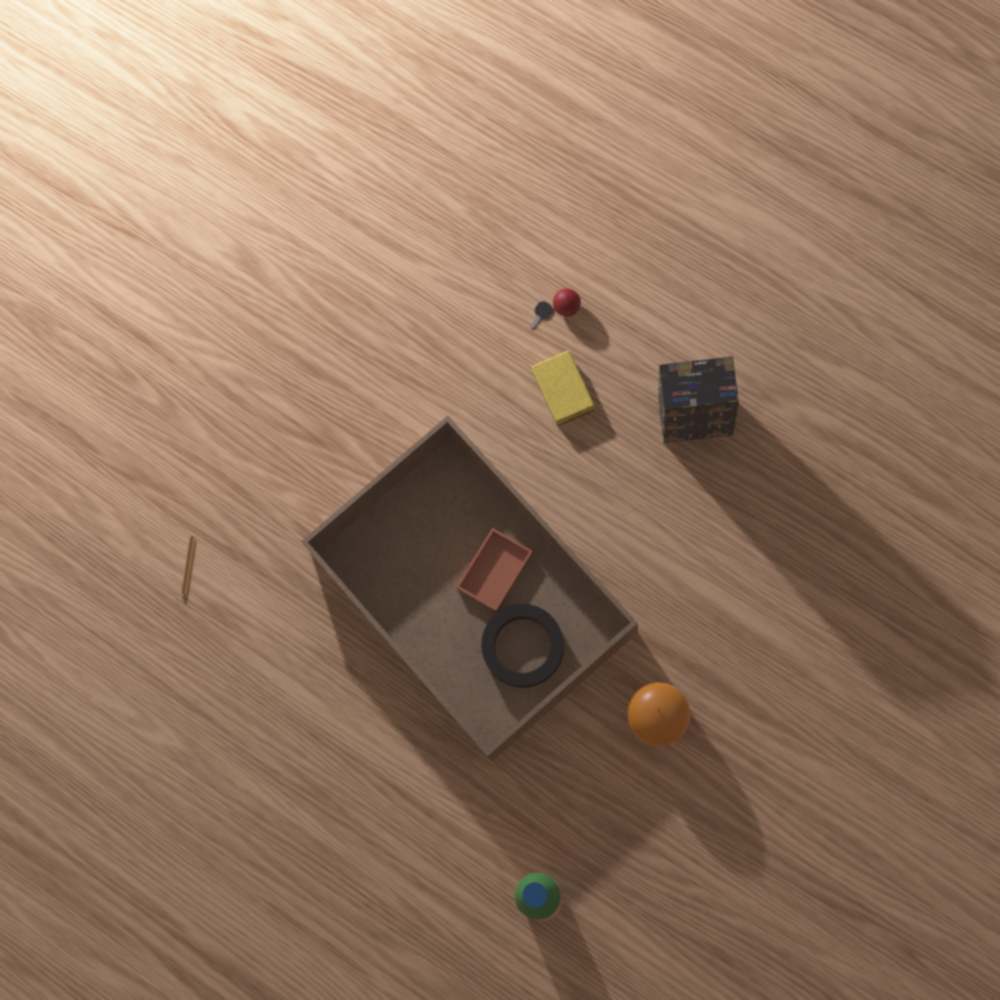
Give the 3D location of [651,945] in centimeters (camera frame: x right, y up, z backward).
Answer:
(19.5, -57.3, -238.9)

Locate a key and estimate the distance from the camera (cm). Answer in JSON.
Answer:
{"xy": [542, 312], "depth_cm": 259.9}

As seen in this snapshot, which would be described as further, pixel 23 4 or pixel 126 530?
pixel 23 4

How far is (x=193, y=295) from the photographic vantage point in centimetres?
264.8

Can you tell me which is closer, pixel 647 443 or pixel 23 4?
pixel 647 443

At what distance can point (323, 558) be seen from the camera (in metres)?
2.540

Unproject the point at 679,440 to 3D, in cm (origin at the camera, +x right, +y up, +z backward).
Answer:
(24.5, 8.1, -253.7)

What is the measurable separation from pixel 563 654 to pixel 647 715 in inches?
6.24

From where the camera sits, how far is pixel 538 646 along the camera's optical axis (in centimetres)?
248.9

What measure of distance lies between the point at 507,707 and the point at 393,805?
0.198 metres

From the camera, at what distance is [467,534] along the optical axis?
99.69 inches

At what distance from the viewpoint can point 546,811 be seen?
2439 millimetres

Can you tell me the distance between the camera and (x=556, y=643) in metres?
2.463

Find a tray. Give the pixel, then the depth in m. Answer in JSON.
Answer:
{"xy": [494, 570], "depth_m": 2.514}

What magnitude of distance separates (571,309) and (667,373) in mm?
227

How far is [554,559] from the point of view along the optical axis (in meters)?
2.515

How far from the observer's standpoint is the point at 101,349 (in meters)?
2.639

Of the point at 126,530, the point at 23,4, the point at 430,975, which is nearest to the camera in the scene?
the point at 430,975

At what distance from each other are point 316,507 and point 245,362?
0.237 meters
